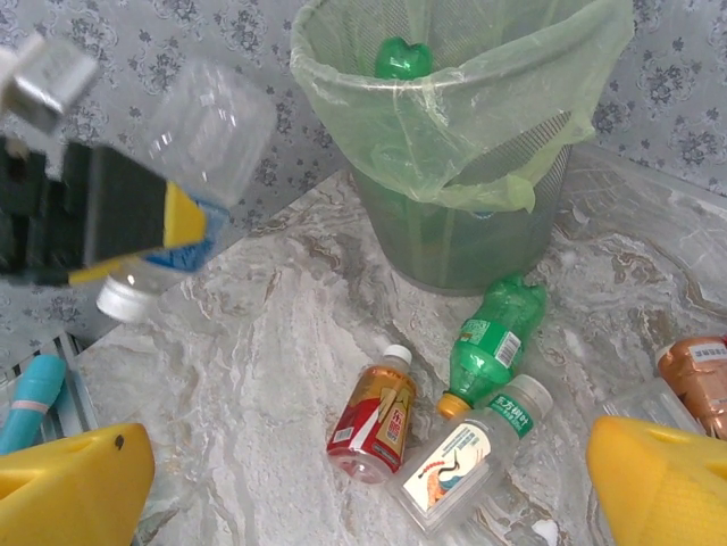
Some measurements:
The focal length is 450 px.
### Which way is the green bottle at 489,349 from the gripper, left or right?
right

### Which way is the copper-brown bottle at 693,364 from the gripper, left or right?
right

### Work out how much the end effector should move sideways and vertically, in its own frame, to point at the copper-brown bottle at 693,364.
right 0.266m, down 0.146m

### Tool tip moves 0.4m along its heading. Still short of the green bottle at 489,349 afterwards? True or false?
false

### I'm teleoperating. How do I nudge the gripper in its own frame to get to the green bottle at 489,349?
right 0.113m, down 0.164m, forward 0.267m

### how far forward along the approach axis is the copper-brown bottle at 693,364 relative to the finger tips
0.220m

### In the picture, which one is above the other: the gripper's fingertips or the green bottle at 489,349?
the green bottle at 489,349

